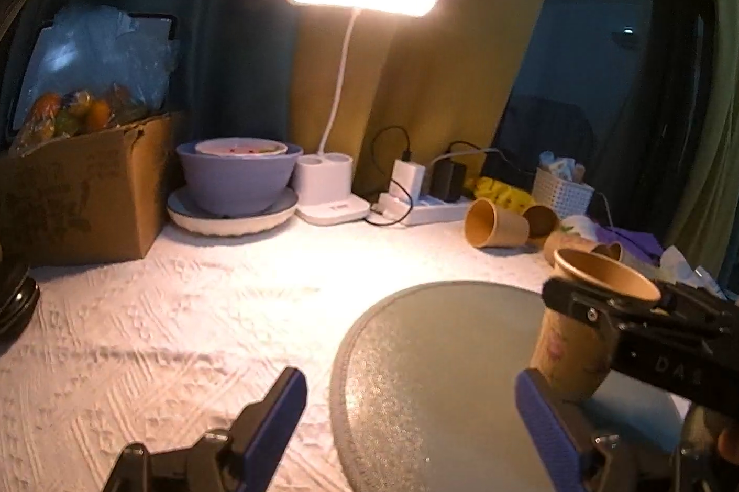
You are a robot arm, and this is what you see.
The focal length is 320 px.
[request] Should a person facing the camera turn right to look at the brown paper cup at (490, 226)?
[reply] No
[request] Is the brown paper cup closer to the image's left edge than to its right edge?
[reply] No
